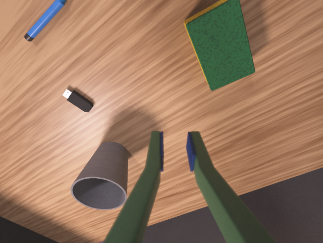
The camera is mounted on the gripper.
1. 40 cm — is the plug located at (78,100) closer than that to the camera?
Yes.
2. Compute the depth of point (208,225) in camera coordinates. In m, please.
Around 0.592 m.
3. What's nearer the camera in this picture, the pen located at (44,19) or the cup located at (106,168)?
The pen.
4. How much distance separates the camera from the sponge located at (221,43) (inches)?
Around 8.3 in.
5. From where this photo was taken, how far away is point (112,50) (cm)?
Around 25.1 cm.
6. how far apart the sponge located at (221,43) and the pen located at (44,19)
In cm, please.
Around 21.9 cm.
